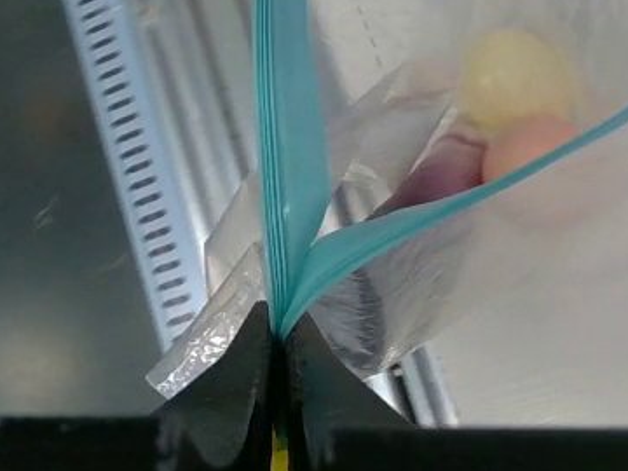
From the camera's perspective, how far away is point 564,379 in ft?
1.268

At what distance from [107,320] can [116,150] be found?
113mm

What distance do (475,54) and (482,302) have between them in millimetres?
141

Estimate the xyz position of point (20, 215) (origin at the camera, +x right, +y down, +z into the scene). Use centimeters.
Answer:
(-20.5, -1.4, 46.4)

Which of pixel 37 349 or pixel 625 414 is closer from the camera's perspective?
pixel 625 414

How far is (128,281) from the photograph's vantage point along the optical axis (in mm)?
445

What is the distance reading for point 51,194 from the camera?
0.460 meters

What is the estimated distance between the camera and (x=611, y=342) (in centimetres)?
38.2

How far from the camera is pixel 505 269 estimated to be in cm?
38.5

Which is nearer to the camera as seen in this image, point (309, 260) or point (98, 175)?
point (309, 260)

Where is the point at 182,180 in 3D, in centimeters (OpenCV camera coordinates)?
(-8.6, -3.6, 44.2)

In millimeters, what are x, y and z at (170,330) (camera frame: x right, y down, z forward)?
(-94, 62, 439)

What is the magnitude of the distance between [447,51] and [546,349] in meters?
0.179

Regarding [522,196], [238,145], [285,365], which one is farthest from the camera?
[238,145]

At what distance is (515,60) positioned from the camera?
14.65 inches

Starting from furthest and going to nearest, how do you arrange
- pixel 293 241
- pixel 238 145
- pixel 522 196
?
pixel 238 145 > pixel 522 196 > pixel 293 241

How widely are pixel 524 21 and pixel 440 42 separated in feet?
0.156

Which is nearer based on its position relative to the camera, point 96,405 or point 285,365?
point 285,365

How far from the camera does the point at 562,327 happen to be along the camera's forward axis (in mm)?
388

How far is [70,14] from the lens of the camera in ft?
1.526

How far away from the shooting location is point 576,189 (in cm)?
37.3

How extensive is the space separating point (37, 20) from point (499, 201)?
0.339 metres

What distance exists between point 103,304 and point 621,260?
31.8cm
